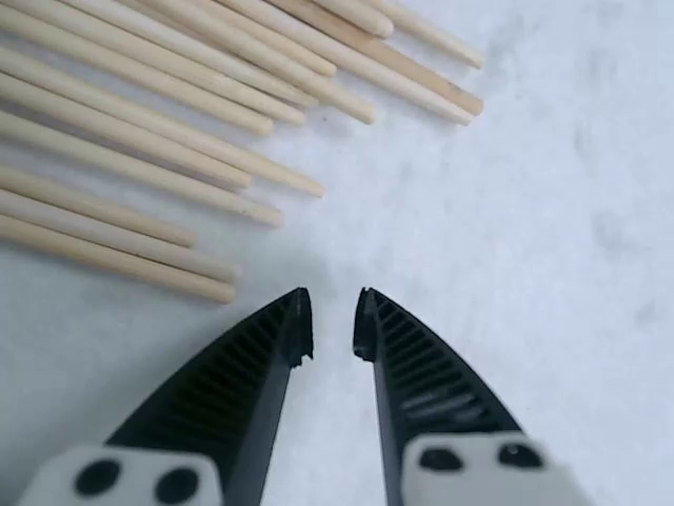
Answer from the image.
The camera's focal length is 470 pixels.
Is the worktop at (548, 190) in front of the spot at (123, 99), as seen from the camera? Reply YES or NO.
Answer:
NO
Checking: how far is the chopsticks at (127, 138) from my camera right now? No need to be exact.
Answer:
128 millimeters or so.
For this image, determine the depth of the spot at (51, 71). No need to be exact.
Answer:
Looks like 123 millimeters.
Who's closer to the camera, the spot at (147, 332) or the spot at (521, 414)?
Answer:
The spot at (147, 332) is closest.
